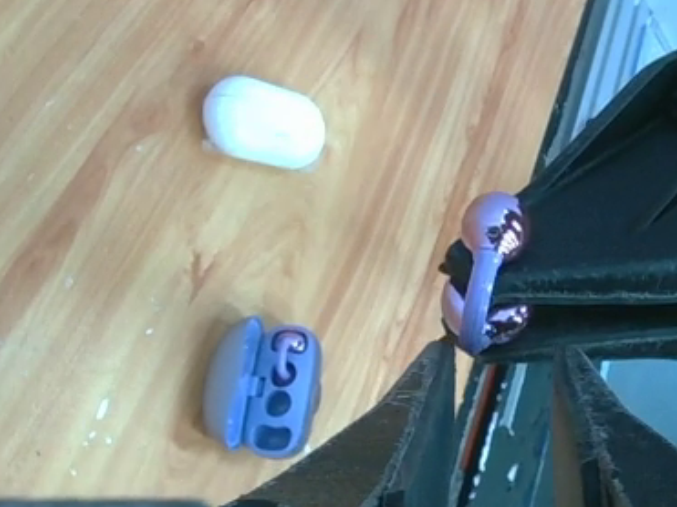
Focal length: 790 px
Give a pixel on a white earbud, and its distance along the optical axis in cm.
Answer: white earbud not visible
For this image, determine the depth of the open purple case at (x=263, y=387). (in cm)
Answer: 39.0 centimeters
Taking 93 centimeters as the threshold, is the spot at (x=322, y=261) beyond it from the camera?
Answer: no
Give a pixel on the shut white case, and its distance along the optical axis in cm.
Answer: (x=263, y=119), 40.0 centimeters
